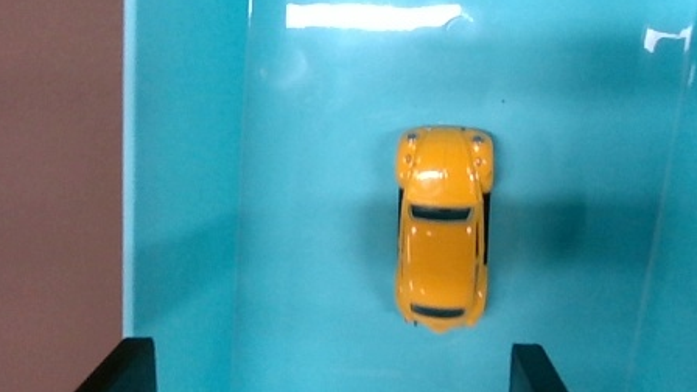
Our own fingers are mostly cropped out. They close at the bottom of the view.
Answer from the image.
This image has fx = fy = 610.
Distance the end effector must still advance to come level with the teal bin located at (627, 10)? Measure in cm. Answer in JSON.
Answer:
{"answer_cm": 13.3}
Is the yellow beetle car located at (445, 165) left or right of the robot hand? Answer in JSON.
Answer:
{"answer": "right"}
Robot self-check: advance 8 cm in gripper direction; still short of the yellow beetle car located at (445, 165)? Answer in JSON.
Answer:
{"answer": true}
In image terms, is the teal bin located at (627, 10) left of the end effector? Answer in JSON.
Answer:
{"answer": false}
